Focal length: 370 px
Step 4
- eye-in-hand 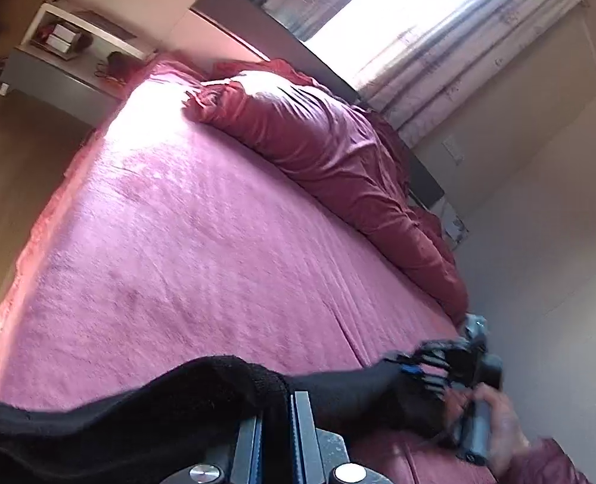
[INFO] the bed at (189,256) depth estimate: 0.5 m
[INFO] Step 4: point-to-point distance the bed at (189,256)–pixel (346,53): 1.7 m
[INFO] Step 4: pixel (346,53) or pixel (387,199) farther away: pixel (346,53)
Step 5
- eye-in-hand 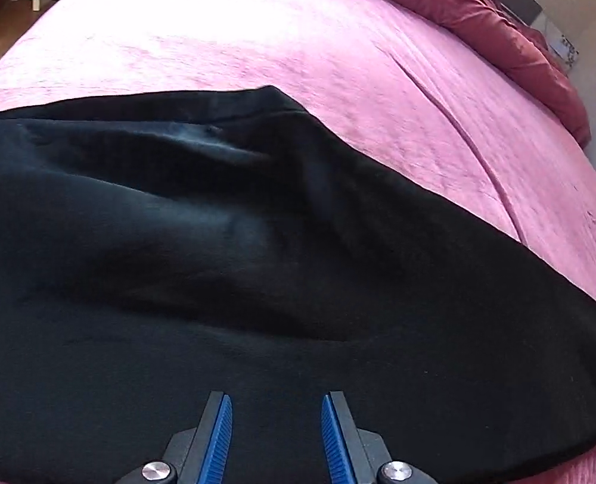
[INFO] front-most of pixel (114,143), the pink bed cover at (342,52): pixel (114,143)
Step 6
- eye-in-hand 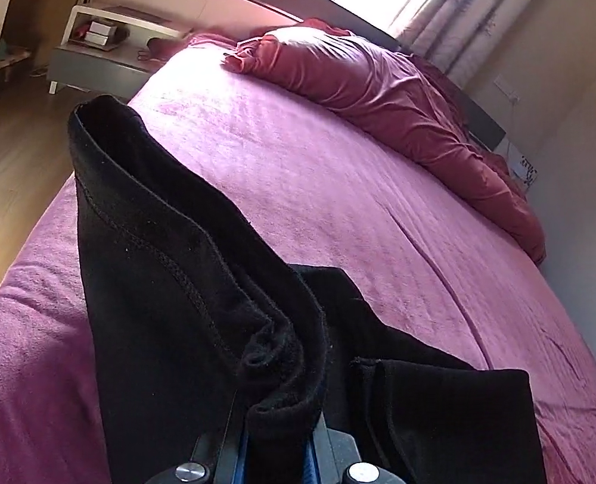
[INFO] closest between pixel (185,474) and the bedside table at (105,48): pixel (185,474)
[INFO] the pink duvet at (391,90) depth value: 1.2 m
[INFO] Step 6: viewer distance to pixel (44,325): 0.2 m
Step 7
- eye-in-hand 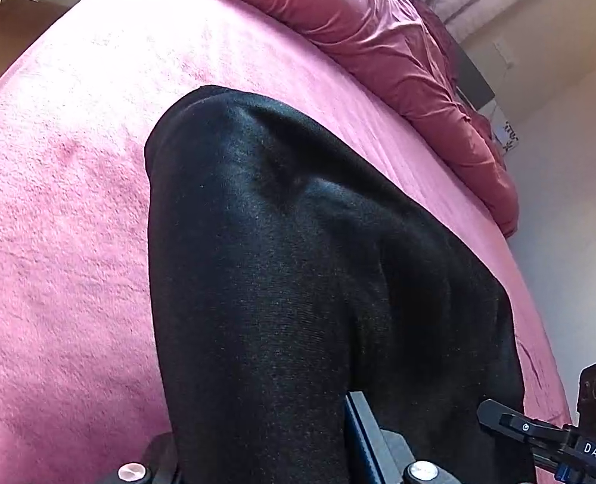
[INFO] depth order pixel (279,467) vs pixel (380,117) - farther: pixel (380,117)
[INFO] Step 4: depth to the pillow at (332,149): 1.2 m
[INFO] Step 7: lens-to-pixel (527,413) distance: 0.6 m
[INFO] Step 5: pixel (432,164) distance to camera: 0.3 m
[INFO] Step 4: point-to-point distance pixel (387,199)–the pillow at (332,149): 0.3 m
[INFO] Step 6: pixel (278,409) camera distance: 0.1 m
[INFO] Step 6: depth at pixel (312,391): 0.1 m
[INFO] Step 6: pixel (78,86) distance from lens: 1.3 m
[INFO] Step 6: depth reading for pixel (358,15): 1.6 m
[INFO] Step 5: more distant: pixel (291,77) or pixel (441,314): pixel (291,77)
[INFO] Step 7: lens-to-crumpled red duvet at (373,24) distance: 0.9 m
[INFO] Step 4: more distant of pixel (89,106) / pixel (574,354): pixel (574,354)
